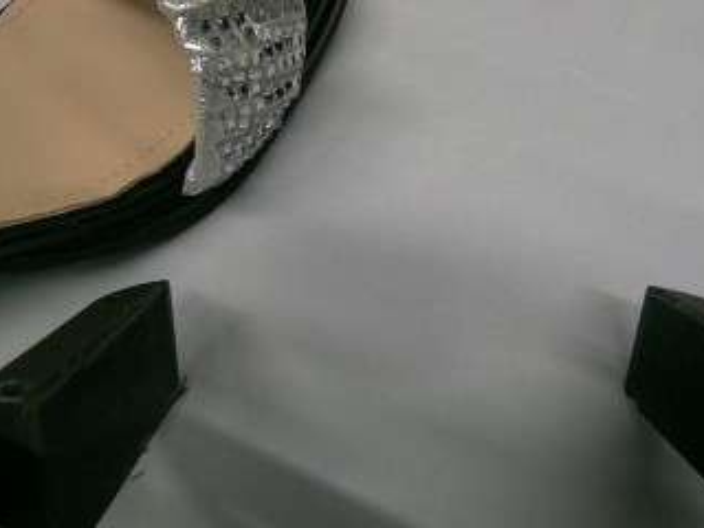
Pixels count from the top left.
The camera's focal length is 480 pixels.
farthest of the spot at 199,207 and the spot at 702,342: spot at 199,207
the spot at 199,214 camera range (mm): 143
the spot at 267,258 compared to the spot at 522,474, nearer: spot at 522,474
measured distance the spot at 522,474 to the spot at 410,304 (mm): 49
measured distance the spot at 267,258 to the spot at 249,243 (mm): 8
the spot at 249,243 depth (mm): 140
